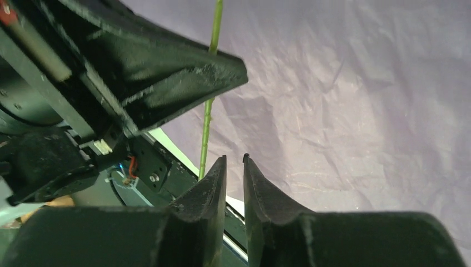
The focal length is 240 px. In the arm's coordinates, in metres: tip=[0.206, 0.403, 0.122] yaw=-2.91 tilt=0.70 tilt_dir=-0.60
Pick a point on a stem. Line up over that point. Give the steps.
Stem: pixel (215, 49)
Where the gripper would land: (290, 112)
Gap right in the image ≈ -0.025 m
Gap up in the image ≈ 0.063 m
Image right, in the arm's axes = (cos(yaw), sin(yaw)) = (cos(-2.91), sin(-2.91)) = (-0.973, -0.230)
Image up, in the arm's axes = (-sin(yaw), cos(yaw)) = (0.230, -0.973)
Move = gap right × image right + gap up × image up = -0.025 × (-0.973, -0.230) + 0.063 × (0.230, -0.973) = (0.039, -0.056) m
Target = tip + move = (0.206, 0.403) + (0.039, -0.056) = (0.245, 0.347) m
Length of the move = √(0.039² + (-0.056)²) = 0.068 m
Lined up to begin with (within 0.02 m)? 0.068 ≥ 0.02, so no
